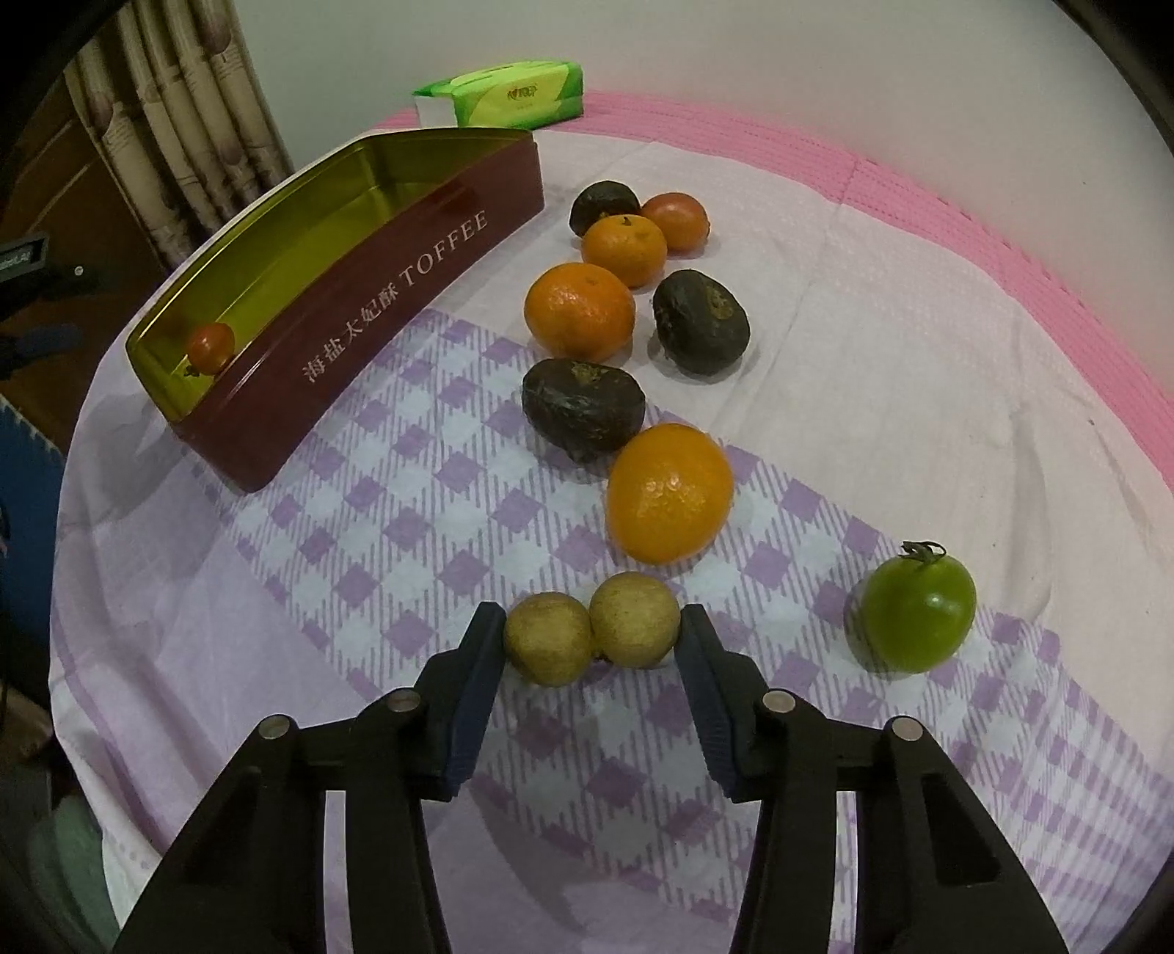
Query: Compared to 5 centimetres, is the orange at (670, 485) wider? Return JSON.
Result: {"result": false}
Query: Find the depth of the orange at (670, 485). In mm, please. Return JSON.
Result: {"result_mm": 102}
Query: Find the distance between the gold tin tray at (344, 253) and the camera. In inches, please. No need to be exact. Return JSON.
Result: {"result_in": 5}
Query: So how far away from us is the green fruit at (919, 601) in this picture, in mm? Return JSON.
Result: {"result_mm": 89}
